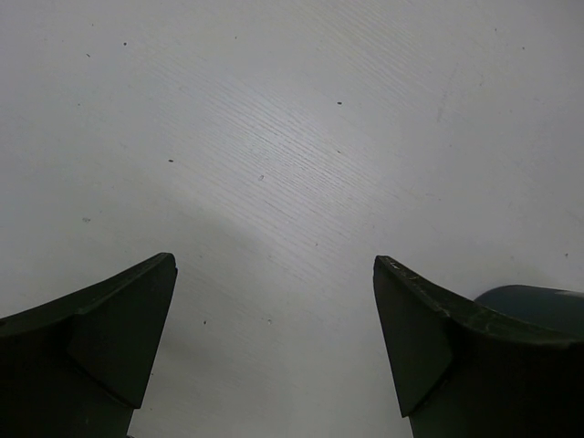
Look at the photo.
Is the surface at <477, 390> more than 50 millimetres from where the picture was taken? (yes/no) yes
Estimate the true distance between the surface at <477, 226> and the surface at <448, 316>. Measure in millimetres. around 311 millimetres
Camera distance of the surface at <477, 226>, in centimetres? around 35 centimetres
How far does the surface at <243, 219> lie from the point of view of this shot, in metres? around 0.30 metres
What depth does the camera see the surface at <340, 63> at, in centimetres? around 32 centimetres
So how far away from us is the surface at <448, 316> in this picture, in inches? around 3 inches
